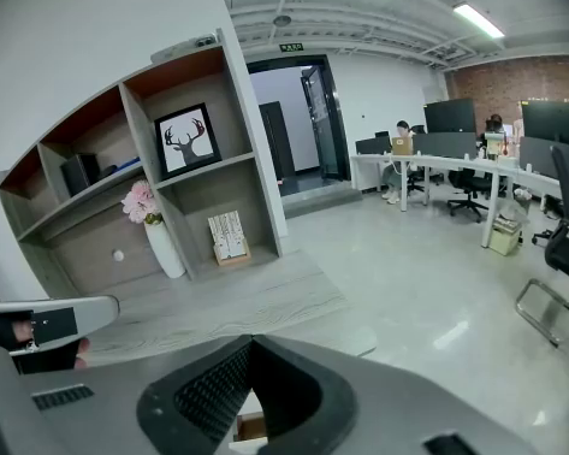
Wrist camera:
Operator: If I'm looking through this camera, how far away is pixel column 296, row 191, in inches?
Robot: Maybe 136.9 inches.
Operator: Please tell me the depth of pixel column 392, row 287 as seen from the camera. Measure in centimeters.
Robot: Roughly 122.8 centimeters.
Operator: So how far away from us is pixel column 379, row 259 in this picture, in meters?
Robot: It's roughly 1.568 meters from the lens.
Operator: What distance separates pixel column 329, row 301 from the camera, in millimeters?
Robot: It's about 317 millimeters away.
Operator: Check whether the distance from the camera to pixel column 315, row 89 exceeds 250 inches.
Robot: No.
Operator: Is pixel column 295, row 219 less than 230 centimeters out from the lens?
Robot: No.
